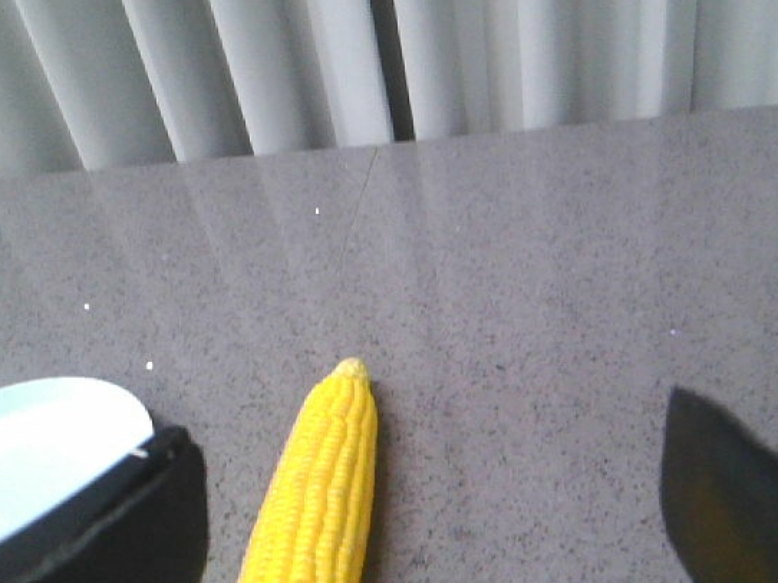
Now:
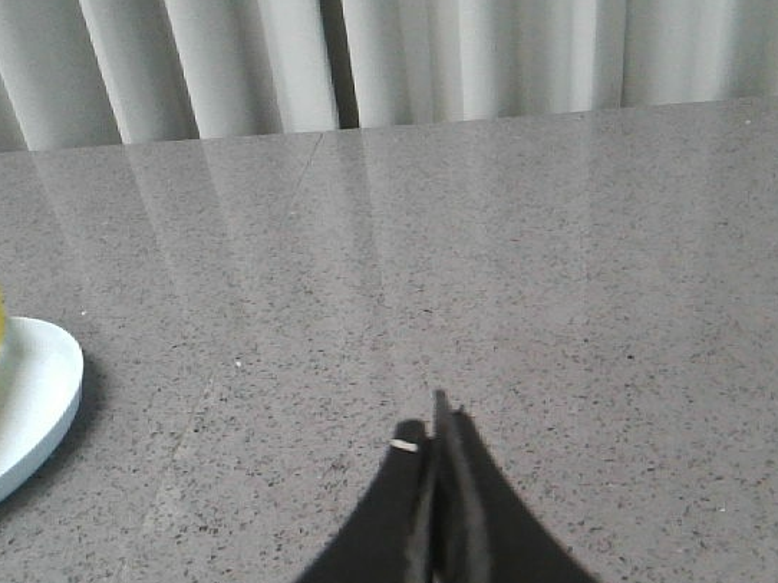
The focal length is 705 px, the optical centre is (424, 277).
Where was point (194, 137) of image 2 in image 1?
[248, 152]
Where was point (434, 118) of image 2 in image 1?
[492, 125]
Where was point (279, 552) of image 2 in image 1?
out of view
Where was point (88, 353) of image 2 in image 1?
[157, 415]
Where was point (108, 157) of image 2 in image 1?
[163, 178]
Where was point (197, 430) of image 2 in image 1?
hidden
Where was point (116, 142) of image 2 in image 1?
[171, 160]
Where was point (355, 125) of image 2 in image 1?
[410, 134]
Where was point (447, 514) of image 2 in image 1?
on the gripper
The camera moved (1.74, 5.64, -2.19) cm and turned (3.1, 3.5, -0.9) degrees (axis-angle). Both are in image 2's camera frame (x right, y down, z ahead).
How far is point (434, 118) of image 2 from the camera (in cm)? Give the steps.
In image 1: (492, 125)
Lens distortion: small
Without the rotation = (492, 125) rotated by (-3.1, -3.5, 0.9) degrees = (450, 166)
Parallax in y = 166 − 118 = 48 px
Pixels from centre = 166 − 277 = -111 px
Depth = (focal length × move down − pixels from centre × move ahead) / parallax = (705 × 5.64 − (-111) × (-2.19)) / 48 = (3976.2 − 243.09) / 48 = 3733.11 / 48 = 77.8 cm
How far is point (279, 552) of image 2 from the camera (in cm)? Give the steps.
In image 1: out of view, so can't triangulate
Depth ≈ 29.8 cm
